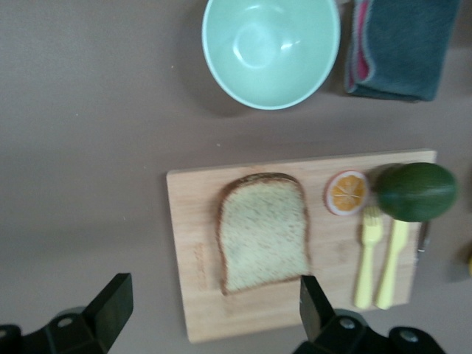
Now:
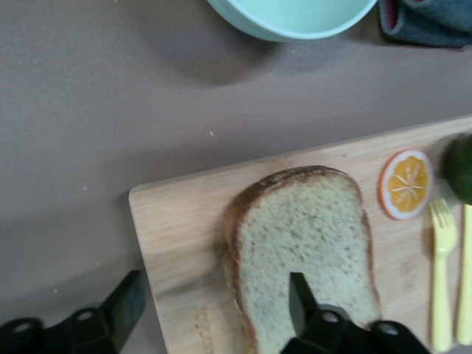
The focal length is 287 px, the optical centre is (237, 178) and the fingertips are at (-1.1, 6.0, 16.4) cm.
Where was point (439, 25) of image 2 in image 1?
[381, 91]
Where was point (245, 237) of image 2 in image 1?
[226, 208]
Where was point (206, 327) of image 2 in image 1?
[200, 254]
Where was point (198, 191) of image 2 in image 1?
[204, 178]
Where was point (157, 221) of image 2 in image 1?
[180, 191]
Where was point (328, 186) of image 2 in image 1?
[282, 187]
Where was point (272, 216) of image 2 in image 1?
[244, 199]
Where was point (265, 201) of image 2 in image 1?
[240, 191]
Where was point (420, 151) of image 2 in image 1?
[360, 172]
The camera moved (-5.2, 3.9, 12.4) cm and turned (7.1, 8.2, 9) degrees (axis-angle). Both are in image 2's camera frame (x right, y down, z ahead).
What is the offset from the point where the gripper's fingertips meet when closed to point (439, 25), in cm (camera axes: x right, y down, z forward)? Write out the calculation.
Match in image 1: (381, 91)
Lens distortion: small
With the camera's turn undone = (381, 91) rotated by (-7.1, -8.2, -9) degrees = (318, 116)
Parallax in x = 318 − 439 = -121 px
Pixels from centre = 318 − 237 = 81 px
Depth = (focal length × move right − pixels from centre × move ahead) / parallax = (287 × (-5.2) − 81 × 12.4) / (-121) = (-1492.4 − 1004.4) / (-121) = -2496.8 / (-121) = 20.6 cm
Right of the camera ≈ 14.7 cm
Down from the camera ≈ -11.1 cm
Offset = (right, down, depth) − fingertips = (14.7, -11.1, 20.6) − (-1.1, 6.0, 16.4) = (15.8, -17.1, 4.2) cm
Between the fingers? no
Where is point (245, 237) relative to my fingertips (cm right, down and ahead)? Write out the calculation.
Match in image 1: (226, 208)
Lens distortion: small
With the camera's turn undone = (226, 208) rotated by (-7.1, -8.2, -9) degrees = (192, 250)
Parallax in x = 192 − 245 = -53 px
Pixels from centre = 192 − 237 = -45 px
Depth = (focal length × move right − pixels from centre × move ahead) / parallax = (287 × (-5.2) − (-45) × 12.4) / (-53) = (-1492.4 − (-558)) / (-53) = -934.4 / (-53) = 17.6 cm
Right of the camera = (x − centre x) × depth / focal length = (245 − 237) × 17.6 / 287 = 0.5 cm
Down from the camera = (y − centre y) × depth / focal length = (237 − 178) × 17.6 / 287 = 3.6 cm
Offset = (right, down, depth) − fingertips = (0.5, 3.6, 17.6) − (-1.1, 6.0, 16.4) = (1.6, -2.4, 1.2) cm
Between the fingers? no
